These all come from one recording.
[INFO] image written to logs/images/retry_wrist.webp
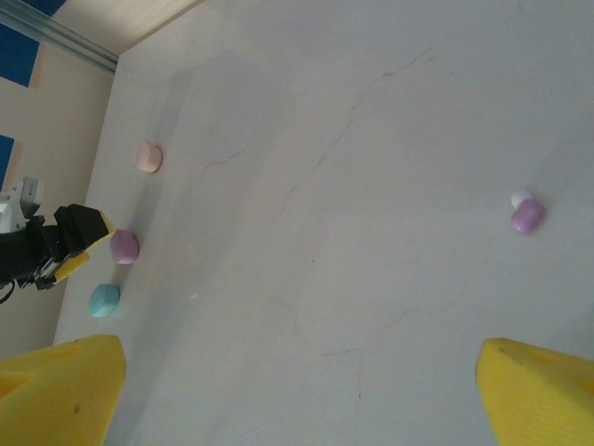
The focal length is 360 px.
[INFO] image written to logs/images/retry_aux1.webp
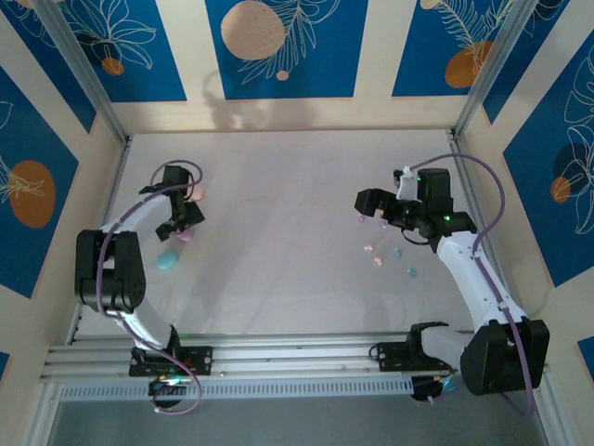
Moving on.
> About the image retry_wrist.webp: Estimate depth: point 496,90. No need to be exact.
11 inches.
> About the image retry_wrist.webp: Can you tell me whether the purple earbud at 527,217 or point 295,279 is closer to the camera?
The purple earbud at 527,217.
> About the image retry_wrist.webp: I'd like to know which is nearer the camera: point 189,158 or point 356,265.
Point 356,265.
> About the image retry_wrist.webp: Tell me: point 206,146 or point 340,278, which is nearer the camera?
Point 340,278.
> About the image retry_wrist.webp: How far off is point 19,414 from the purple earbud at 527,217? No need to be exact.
10 inches.
